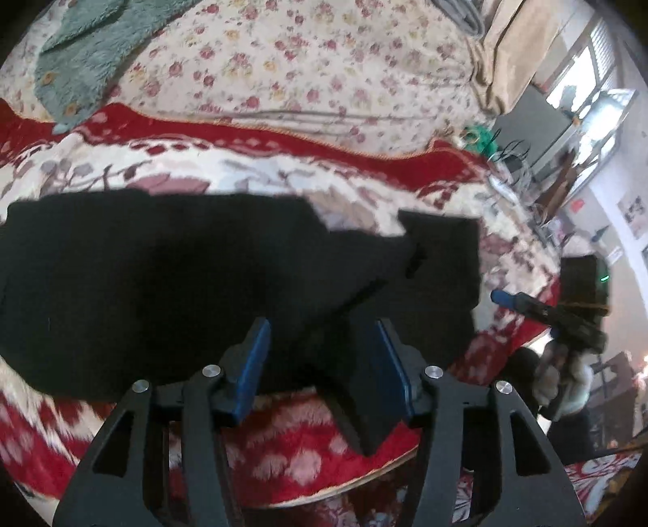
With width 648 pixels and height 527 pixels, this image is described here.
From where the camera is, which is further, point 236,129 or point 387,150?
point 387,150

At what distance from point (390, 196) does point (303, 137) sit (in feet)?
0.65

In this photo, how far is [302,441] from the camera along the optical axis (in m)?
0.14

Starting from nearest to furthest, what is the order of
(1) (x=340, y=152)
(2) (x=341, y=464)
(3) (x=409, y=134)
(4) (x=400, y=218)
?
(2) (x=341, y=464) → (4) (x=400, y=218) → (1) (x=340, y=152) → (3) (x=409, y=134)

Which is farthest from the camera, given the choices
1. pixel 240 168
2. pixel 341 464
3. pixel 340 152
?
pixel 340 152

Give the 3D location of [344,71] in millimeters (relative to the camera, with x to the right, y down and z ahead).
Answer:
(51, -405, 404)

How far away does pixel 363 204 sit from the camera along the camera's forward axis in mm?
327

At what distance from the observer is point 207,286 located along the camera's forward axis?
0.13 m

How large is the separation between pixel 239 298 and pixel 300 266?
0.05 m

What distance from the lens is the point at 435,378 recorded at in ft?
0.23

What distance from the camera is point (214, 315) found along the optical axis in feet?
0.42

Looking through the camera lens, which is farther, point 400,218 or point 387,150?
point 387,150

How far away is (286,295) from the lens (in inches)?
6.35

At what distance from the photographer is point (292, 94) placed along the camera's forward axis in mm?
378

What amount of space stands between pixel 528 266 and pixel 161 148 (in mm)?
639

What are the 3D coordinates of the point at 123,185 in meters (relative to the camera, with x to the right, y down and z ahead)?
(-0.191, -0.077, 0.176)

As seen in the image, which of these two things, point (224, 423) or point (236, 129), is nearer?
point (224, 423)

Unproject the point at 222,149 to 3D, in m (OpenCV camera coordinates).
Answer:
(-0.131, -0.153, 0.288)

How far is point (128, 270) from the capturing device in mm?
105

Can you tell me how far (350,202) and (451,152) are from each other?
0.41 metres

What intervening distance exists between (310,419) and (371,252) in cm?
15.1

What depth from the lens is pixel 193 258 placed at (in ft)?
0.43

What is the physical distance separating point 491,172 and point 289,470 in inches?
29.92
